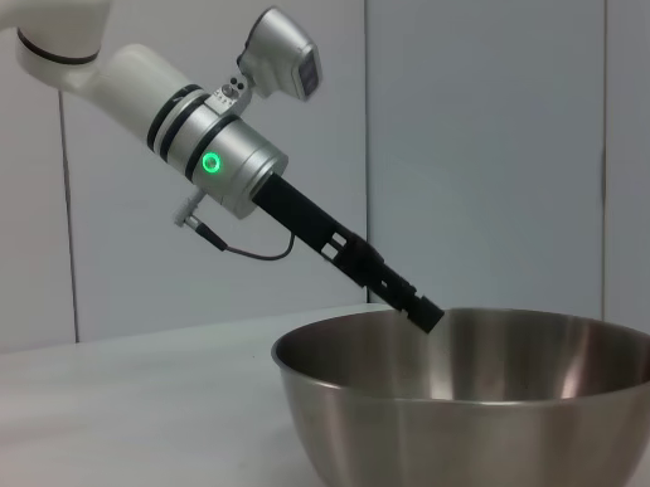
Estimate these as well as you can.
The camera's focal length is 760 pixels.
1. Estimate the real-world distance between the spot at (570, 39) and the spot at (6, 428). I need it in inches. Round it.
Roughly 24in.
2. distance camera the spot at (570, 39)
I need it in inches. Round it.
Looks like 29in.
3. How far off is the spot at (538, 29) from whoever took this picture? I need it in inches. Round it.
Roughly 30in.
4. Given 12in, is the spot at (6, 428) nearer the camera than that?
no
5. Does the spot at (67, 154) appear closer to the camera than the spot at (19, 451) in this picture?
no
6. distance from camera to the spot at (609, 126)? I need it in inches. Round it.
It's 28in away.
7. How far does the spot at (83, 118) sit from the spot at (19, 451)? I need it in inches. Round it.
About 17in apart.
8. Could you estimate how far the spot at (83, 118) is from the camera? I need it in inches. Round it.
Its depth is about 33in.
